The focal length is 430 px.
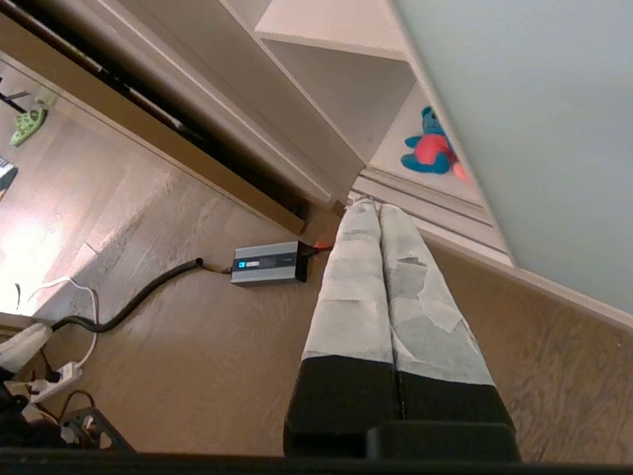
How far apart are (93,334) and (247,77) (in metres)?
1.237

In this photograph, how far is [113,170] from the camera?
191.9cm

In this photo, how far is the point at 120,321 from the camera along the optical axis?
152.2 cm

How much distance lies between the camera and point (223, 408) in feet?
3.806

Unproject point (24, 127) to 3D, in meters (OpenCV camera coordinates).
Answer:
(-1.829, -0.688, 2.718)

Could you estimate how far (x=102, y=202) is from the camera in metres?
1.869

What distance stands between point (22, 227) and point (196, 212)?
1.273 m

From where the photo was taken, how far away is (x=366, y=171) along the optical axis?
3.553ft

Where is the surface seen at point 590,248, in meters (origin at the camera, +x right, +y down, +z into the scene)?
(0.350, 0.014, 0.518)

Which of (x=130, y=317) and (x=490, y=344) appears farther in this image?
(x=130, y=317)

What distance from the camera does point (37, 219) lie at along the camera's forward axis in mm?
2147

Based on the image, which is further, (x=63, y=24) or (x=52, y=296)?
(x=52, y=296)

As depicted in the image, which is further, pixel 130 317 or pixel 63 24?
pixel 130 317

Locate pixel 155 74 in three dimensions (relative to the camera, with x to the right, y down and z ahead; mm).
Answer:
(-285, -290, 762)

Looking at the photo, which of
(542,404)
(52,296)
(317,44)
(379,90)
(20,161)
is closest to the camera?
(317,44)

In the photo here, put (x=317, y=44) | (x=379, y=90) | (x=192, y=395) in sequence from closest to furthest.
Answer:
(x=317, y=44), (x=379, y=90), (x=192, y=395)

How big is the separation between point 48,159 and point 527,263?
96.22 inches

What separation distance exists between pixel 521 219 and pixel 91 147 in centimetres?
210.0

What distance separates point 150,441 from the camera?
49.78 inches

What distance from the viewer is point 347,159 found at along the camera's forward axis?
1.037 m

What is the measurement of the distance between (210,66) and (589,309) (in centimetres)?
82.0

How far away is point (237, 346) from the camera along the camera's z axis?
3.962ft

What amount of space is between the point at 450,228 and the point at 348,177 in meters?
0.293
